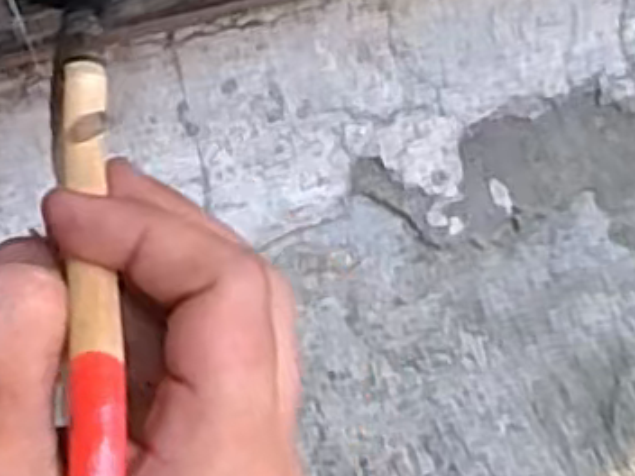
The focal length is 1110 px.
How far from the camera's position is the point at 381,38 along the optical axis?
47.0cm

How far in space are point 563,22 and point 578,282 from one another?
114mm

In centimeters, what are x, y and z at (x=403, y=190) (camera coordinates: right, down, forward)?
(3.6, -2.0, 47.6)

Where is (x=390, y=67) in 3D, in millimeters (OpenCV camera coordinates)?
(31, -72, 472)

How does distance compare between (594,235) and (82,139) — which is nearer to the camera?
(82,139)

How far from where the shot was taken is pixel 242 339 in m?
0.21

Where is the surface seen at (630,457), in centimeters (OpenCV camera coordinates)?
(13.4, 9.4, 49.9)

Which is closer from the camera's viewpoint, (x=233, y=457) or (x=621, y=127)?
(x=233, y=457)

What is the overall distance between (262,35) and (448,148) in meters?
0.10

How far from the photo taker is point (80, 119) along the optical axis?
0.26 metres

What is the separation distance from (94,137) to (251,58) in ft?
0.67

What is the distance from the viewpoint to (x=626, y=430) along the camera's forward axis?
19.69 inches

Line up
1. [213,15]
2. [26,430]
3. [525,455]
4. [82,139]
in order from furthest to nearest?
1. [525,455]
2. [213,15]
3. [82,139]
4. [26,430]

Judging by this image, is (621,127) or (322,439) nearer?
(322,439)

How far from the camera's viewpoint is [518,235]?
492 millimetres

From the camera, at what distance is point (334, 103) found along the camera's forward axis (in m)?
0.46

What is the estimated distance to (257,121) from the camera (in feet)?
1.49

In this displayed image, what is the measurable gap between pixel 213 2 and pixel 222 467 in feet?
0.89

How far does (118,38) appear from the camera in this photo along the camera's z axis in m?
0.43

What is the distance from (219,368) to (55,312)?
3.4 centimetres

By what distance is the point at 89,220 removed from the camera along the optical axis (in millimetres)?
220

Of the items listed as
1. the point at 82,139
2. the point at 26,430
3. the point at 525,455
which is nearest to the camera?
the point at 26,430

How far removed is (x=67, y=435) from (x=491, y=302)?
30.9 cm
